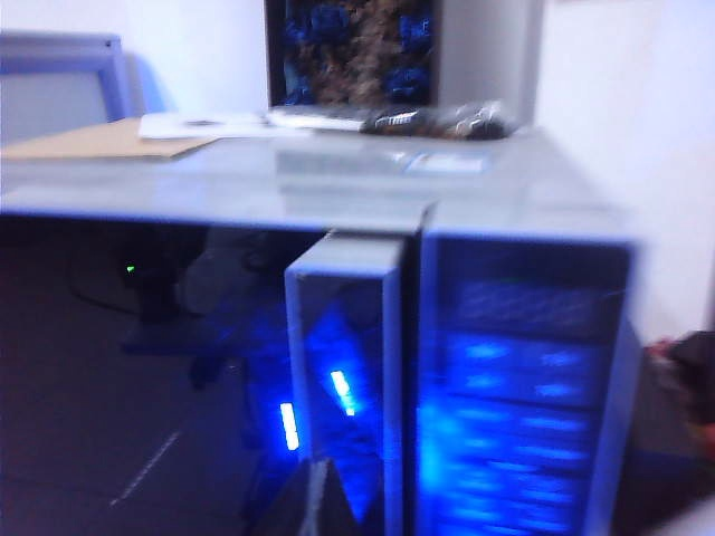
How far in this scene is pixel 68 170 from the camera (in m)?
0.301

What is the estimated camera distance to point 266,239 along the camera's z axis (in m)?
0.212

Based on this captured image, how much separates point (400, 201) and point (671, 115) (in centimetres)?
45.9

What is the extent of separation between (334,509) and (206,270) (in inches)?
6.37

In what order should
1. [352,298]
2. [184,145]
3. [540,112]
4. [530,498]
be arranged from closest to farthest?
1. [352,298]
2. [530,498]
3. [184,145]
4. [540,112]

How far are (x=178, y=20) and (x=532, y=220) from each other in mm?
779

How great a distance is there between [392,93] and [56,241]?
494mm

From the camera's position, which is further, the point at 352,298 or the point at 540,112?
the point at 540,112

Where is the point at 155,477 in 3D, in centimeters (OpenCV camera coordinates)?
(-14.6, 14.8, 35.8)

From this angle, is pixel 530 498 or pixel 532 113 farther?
pixel 532 113

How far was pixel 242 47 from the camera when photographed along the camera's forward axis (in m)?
0.787

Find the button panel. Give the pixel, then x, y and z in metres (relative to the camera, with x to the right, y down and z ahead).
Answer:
(525, 392), at (0.067, 0.052, 0.210)

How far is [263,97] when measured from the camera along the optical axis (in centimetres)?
80.9

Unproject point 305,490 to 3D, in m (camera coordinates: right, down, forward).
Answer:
(-0.010, 0.037, 0.084)

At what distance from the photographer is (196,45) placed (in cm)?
80.0

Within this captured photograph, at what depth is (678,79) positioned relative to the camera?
0.528m

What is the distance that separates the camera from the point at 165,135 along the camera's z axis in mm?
409

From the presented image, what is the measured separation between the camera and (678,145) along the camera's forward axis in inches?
21.72
